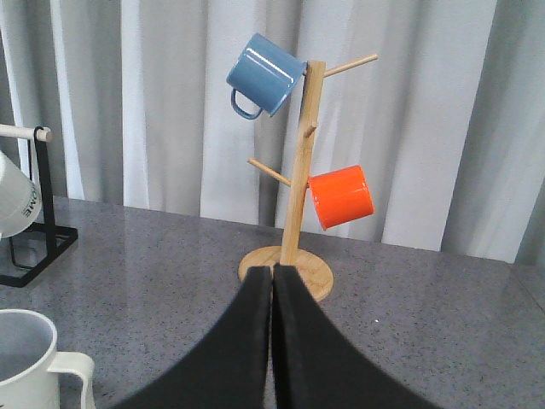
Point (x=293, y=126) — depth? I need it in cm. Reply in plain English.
From the viewpoint of this photo, point (x=293, y=126) is 66.0 cm away.

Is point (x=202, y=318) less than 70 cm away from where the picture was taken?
Yes.

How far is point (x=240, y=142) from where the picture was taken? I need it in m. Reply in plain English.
Seen from the camera, point (x=240, y=142) lies at a depth of 0.673 m.

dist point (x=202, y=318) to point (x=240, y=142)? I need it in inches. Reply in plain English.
The distance of point (x=202, y=318) from point (x=240, y=142) is about 11.7 in.

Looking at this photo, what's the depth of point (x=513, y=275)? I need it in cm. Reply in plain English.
From where the picture was taken, point (x=513, y=275) is about 65.6 cm away.

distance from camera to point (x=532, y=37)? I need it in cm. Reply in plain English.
From where the picture was taken, point (x=532, y=37) is about 56.1 cm away.

